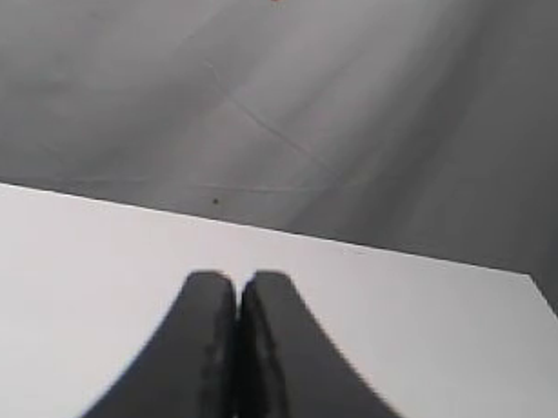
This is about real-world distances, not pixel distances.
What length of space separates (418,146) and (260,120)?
18.9cm

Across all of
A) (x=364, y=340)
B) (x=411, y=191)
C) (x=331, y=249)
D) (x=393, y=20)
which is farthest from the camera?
(x=411, y=191)

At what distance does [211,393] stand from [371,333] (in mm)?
544

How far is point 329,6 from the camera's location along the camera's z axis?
3.250 feet

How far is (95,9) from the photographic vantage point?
96.1cm

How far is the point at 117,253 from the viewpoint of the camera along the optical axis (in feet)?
2.11

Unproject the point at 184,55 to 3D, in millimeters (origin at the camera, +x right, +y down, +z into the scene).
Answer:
(-106, -173, 996)

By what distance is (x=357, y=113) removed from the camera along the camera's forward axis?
1.04m

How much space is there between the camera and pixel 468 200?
1.10m

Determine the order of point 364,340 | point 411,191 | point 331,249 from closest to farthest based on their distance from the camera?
point 364,340
point 331,249
point 411,191

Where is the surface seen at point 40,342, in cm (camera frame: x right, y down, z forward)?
(-13.8, 7.7, 52.1)

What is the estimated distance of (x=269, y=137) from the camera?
41.11 inches

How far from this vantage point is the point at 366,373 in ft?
1.88

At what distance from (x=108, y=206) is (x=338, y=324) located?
215 millimetres

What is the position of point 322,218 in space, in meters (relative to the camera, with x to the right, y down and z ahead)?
(0.052, 0.012, 1.089)

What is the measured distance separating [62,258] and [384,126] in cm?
52.8

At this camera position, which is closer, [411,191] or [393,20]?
[393,20]

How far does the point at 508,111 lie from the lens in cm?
105.9

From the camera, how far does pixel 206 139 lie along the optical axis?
1.04 m

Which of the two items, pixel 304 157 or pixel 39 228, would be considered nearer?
pixel 39 228

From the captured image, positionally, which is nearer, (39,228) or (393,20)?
(39,228)

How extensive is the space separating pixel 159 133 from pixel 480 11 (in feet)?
1.28

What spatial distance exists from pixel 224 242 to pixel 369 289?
116 millimetres
